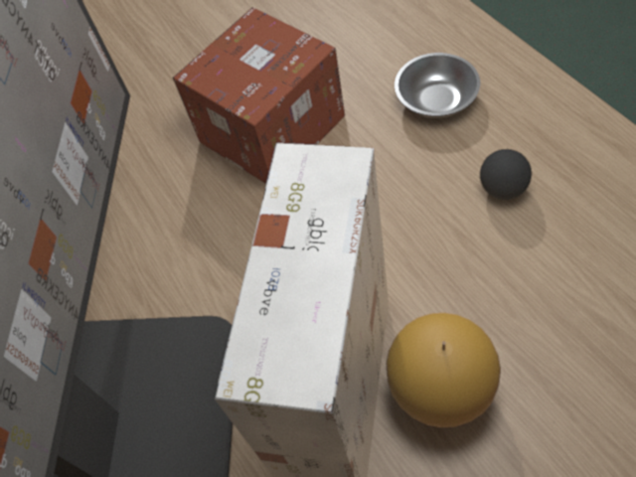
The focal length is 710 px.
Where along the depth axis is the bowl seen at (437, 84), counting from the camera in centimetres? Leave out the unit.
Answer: 70.4
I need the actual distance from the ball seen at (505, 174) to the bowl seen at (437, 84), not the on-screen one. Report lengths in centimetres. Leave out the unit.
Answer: 15.2
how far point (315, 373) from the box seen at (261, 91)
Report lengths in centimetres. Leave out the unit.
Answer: 32.7
